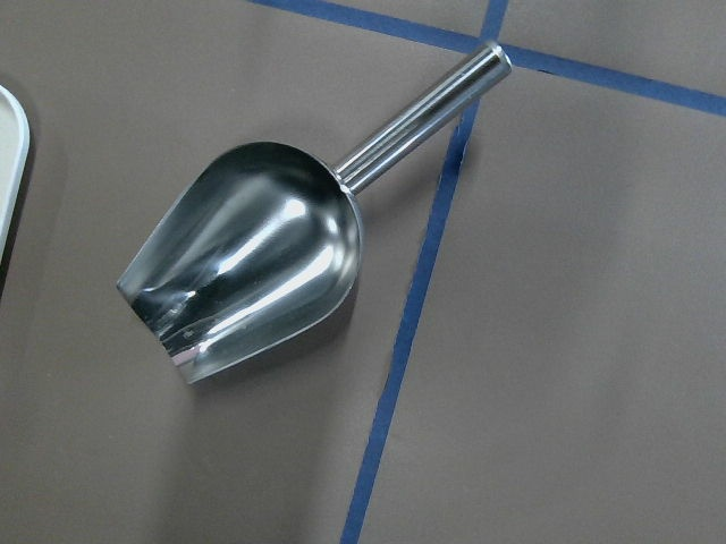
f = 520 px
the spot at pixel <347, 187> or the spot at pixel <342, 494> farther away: The spot at pixel <342, 494>.
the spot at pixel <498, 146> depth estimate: 29.3 cm.
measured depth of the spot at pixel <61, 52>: 30.8 cm.
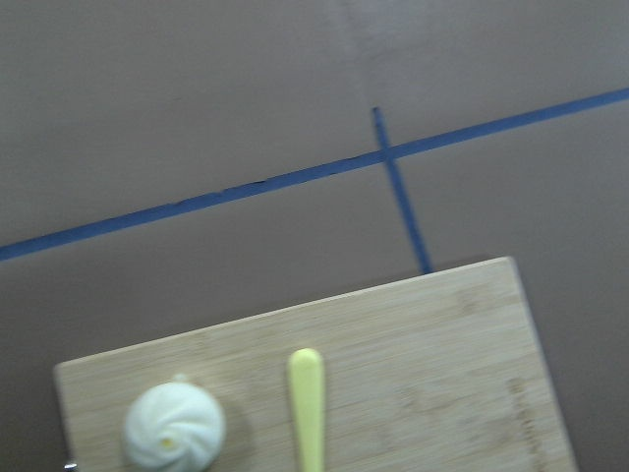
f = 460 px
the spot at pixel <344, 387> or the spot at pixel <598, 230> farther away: The spot at pixel <598, 230>.
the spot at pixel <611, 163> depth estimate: 37.6 cm.
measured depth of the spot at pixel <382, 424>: 31.6 cm.
